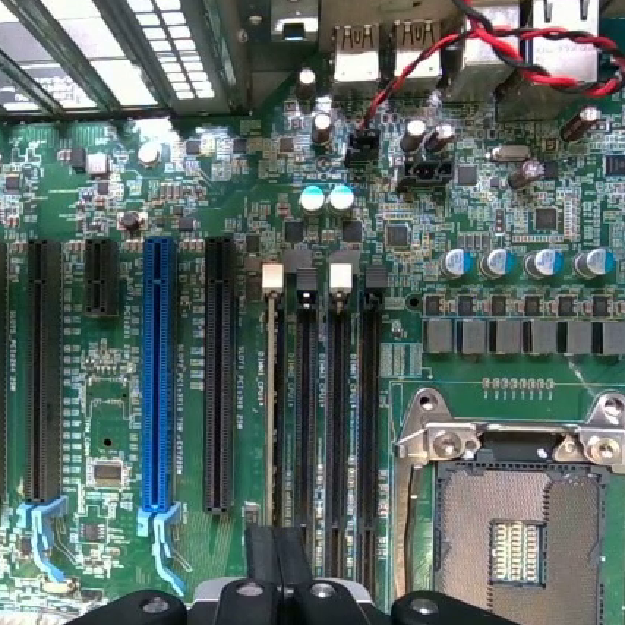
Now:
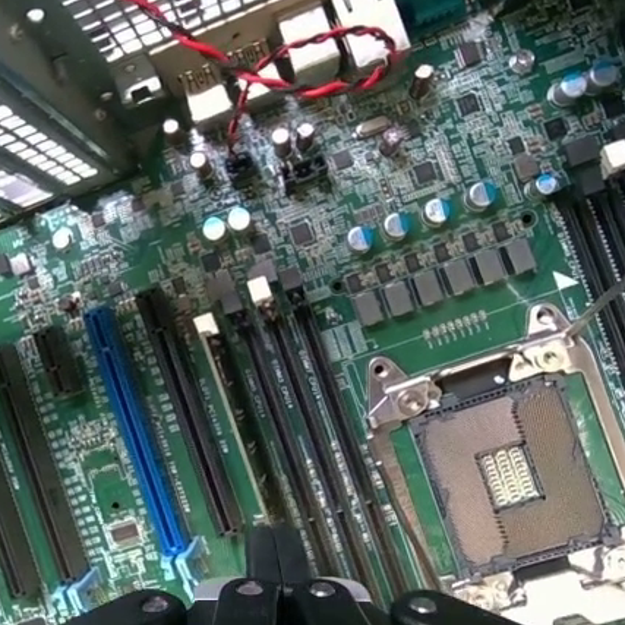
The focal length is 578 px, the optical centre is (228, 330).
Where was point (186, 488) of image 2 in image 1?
[186, 449]
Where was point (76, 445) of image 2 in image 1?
[89, 368]
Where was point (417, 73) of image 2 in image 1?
[582, 114]
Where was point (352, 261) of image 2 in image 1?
[438, 282]
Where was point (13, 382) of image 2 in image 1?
[48, 282]
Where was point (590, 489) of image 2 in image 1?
[593, 594]
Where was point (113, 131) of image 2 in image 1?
[244, 60]
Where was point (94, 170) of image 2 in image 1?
[212, 92]
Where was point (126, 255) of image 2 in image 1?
[209, 193]
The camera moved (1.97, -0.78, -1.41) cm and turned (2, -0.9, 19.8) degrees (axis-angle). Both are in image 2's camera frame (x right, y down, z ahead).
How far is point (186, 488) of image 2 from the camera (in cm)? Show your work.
In image 1: (186, 449)
Lens distortion: small
With the camera's turn undone = (186, 449) rotated by (-2, 0.9, -19.8) degrees = (241, 475)
Parallax in x = 241 - 186 = 55 px
Pixels from centre = 241 - 228 = 13 px
Depth = (focal length * move right - pixels from centre * move ahead) / parallax = (578 * 1.97 - 13 * (-1.41)) / 55 = (1138.66 - (-18.33)) / 55 = 1156.99 / 55 = 21.0 cm
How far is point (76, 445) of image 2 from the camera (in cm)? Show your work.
In image 1: (89, 368)
Lens distortion: small
With the camera's turn undone = (89, 368) rotated by (-2, 0.9, -19.8) degrees = (122, 431)
Parallax in x = 122 - 76 = 46 px
Pixels from centre = 122 - 228 = -106 px
Depth = (focal length * move right - pixels from centre * move ahead) / parallax = (578 * 1.97 - (-106) * (-1.41)) / 46 = (1138.66 - 149.46) / 46 = 989.2 / 46 = 21.5 cm
